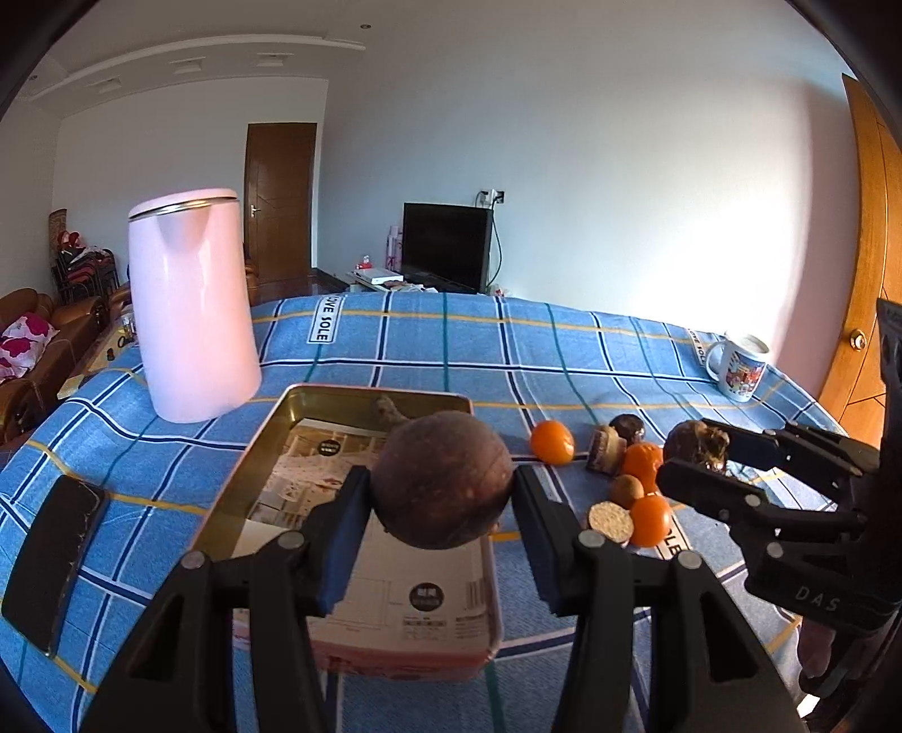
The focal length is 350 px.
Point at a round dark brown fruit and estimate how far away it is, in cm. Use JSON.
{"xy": [443, 472], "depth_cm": 9.6}
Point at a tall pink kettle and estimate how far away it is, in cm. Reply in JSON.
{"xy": [186, 253], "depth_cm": 21.5}
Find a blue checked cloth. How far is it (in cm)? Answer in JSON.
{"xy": [527, 362], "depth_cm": 42.7}
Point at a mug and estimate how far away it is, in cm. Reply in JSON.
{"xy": [737, 370], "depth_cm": 40.1}
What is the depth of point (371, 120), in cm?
239.7
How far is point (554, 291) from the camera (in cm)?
153.4
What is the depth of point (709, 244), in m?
0.903
